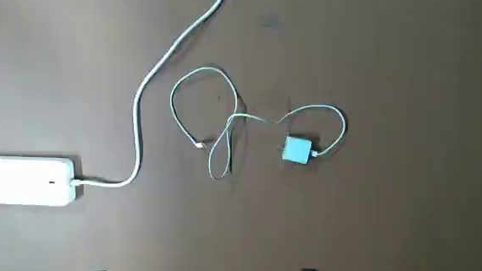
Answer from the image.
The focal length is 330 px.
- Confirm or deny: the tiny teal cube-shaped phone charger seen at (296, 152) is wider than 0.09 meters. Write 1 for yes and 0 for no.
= 0
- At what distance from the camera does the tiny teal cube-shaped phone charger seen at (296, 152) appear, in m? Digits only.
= 0.581
